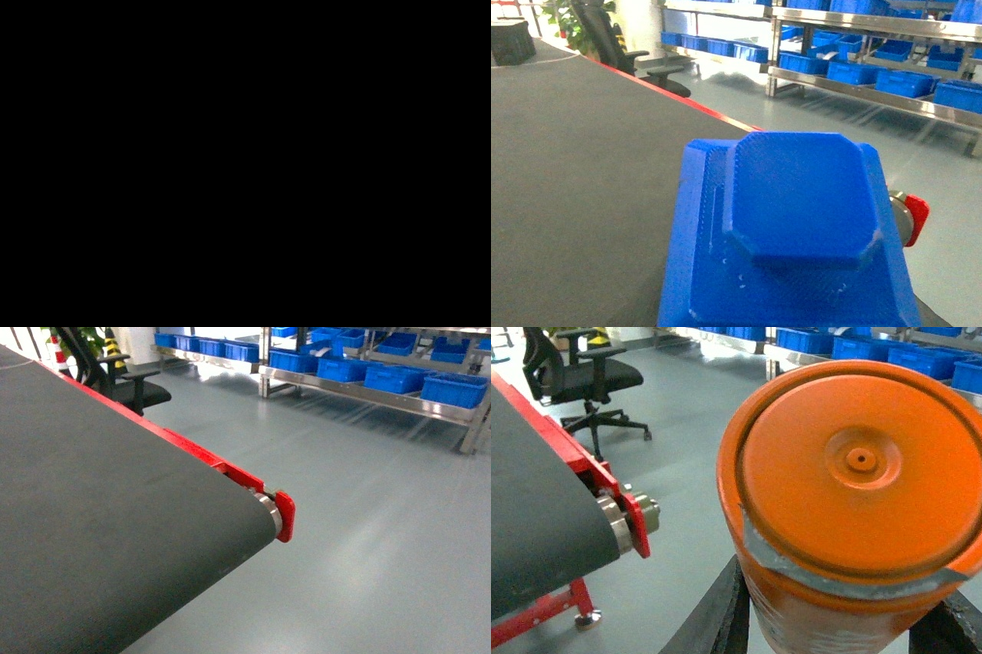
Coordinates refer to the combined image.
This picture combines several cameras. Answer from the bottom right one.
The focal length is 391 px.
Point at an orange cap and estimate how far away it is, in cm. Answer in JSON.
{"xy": [863, 507], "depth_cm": 6.2}
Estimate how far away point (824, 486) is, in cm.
6.2
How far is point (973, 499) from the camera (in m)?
0.062
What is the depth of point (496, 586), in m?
0.416
